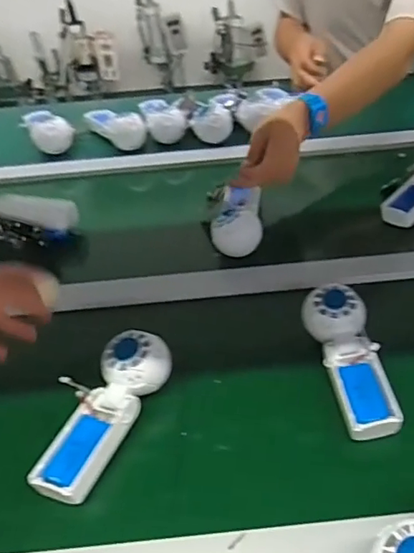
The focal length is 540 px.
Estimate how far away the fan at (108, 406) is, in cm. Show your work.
Opposite edges: (146, 331), (36, 491)
Physical span ≈ 18.6 cm
Apparent span = sqrt((146 - 36)^2 + (491 - 331)^2) = 194 px
Depth = focal length * physical span / apparent span = 540 * 18.6 / 194 = 51.8 cm
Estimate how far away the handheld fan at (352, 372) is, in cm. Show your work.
Opposite edges: (324, 285), (379, 438)
Physical span ≈ 16.3 cm
Apparent span = sqrt((379 - 324)^2 + (438 - 285)^2) = 163 px
Depth = focal length * physical span / apparent span = 540 * 16.3 / 163 = 54.0 cm
